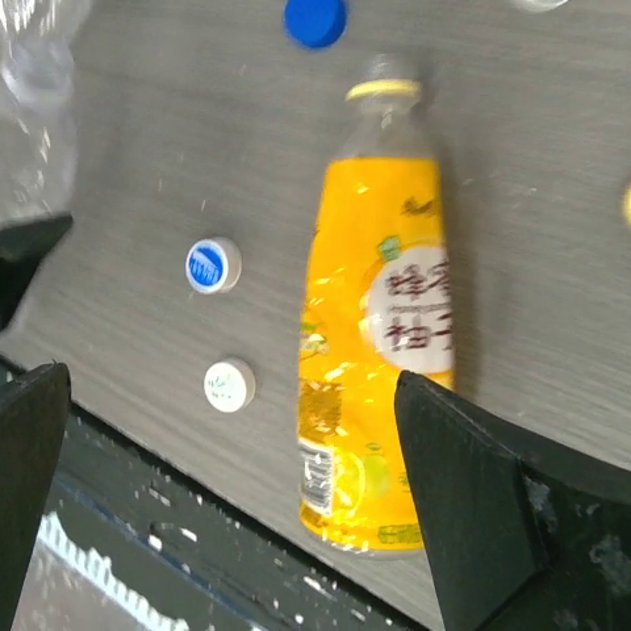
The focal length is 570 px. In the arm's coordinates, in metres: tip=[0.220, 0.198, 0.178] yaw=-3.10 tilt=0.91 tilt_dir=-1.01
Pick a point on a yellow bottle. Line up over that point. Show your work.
Yellow bottle: pixel (377, 316)
Where the gripper would land: (371, 331)
Offset right in the image ≈ 0.002 m
Offset up in the image ≈ 0.006 m
Image right, in the arm's axes = (cos(yaw), sin(yaw)) = (cos(-3.10), sin(-3.10)) = (-0.999, -0.042)
Image up, in the arm's axes = (-sin(yaw), cos(yaw)) = (0.042, -0.999)
Move = offset right * image right + offset up * image up = 0.002 * (-0.999, -0.042) + 0.006 * (0.042, -0.999) = (-0.002, -0.006) m
Target = tip + move = (0.220, 0.198) + (-0.002, -0.006) = (0.218, 0.192) m
Distance to move = sqrt((-0.002)^2 + (-0.006)^2) = 0.006 m
Lined up before moving (within 0.02 m)? 0.006 < 0.02, so yes
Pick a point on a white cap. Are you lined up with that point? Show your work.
White cap: pixel (230, 380)
Where the gripper would land: (371, 331)
Offset right in the image ≈ -0.100 m
Offset up in the image ≈ -0.044 m
Image right, in the arm's axes = (cos(yaw), sin(yaw)) = (cos(-3.10), sin(-3.10)) = (-0.999, -0.042)
Image up, in the arm's axes = (-sin(yaw), cos(yaw)) = (0.042, -0.999)
Move = offset right * image right + offset up * image up = -0.100 * (-0.999, -0.042) + (-0.044) * (0.042, -0.999) = (0.098, 0.048) m
Target = tip + move = (0.220, 0.198) + (0.098, 0.048) = (0.318, 0.246) m
Distance to move = sqrt(0.098^2 + 0.048^2) = 0.109 m
Lined up (within 0.02 m)? 0.109 >= 0.02, so no
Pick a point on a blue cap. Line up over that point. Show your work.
Blue cap: pixel (324, 26)
Where the gripper would land: (371, 331)
Offset right in the image ≈ -0.041 m
Offset up in the image ≈ 0.141 m
Image right, in the arm's axes = (cos(yaw), sin(yaw)) = (cos(-3.10), sin(-3.10)) = (-0.999, -0.042)
Image up, in the arm's axes = (-sin(yaw), cos(yaw)) = (0.042, -0.999)
Move = offset right * image right + offset up * image up = -0.041 * (-0.999, -0.042) + 0.141 * (0.042, -0.999) = (0.047, -0.139) m
Target = tip + move = (0.220, 0.198) + (0.047, -0.139) = (0.267, 0.059) m
Distance to move = sqrt(0.047^2 + (-0.139)^2) = 0.147 m
Lined up before moving (within 0.02 m)? 0.147 >= 0.02, so no
